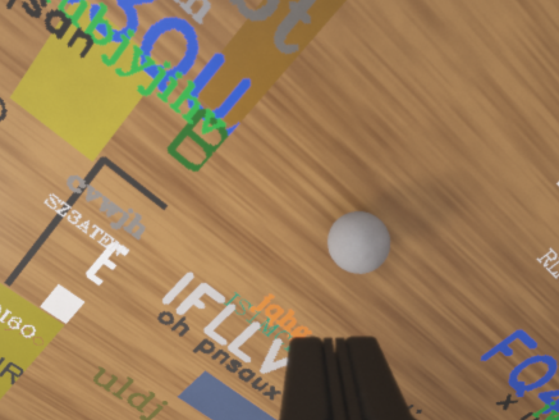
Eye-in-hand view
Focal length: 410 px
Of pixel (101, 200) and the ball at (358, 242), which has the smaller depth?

The ball at (358, 242)

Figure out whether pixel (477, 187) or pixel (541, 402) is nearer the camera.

Pixel (477, 187)

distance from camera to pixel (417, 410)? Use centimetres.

22.4cm

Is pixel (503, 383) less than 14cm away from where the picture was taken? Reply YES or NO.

NO

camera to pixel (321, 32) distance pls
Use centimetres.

15.5cm

